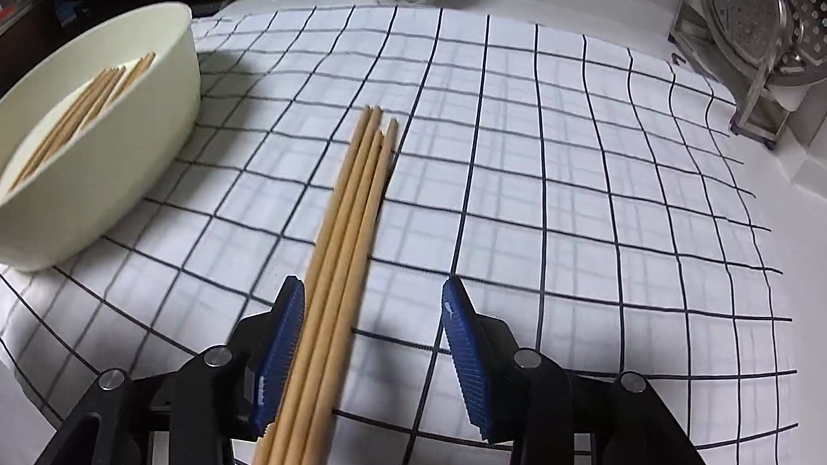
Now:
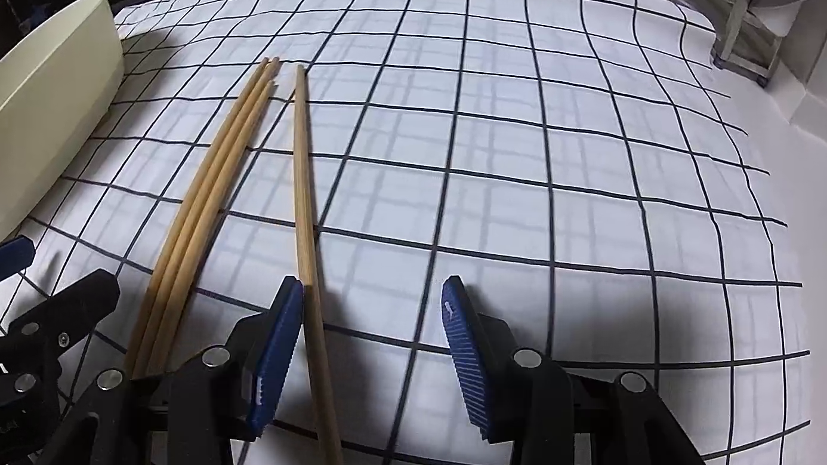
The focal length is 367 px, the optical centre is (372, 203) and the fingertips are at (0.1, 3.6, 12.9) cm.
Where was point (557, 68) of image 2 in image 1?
[613, 140]
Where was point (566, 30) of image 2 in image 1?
[617, 101]
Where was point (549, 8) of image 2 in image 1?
[602, 78]
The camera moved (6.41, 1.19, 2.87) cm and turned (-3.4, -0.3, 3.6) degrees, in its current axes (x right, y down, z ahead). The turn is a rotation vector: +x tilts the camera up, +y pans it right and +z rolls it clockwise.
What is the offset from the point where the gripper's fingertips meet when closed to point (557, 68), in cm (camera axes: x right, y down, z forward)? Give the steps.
Same point in image 1: (613, 140)
Lens distortion: too large to triangulate
Depth by eye ≈ 19.9 cm
Right of the camera ≈ 11.6 cm
Down from the camera ≈ -8.5 cm
Offset = (right, down, depth) - fingertips = (11.6, -8.5, 19.9) - (0.1, 3.6, 12.9) = (11.5, -12.1, 7.0) cm
If I closed now, would that point be between the fingertips? no
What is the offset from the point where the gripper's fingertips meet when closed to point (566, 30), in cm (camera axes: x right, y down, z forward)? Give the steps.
Same point in image 1: (617, 101)
Lens distortion: too large to triangulate
Depth by eye ≈ 22.8 cm
Right of the camera ≈ 14.7 cm
Down from the camera ≈ -13.1 cm
Offset = (right, down, depth) - fingertips = (14.7, -13.1, 22.8) - (0.1, 3.6, 12.9) = (14.6, -16.7, 9.9) cm
If I closed now, would that point be between the fingertips? no
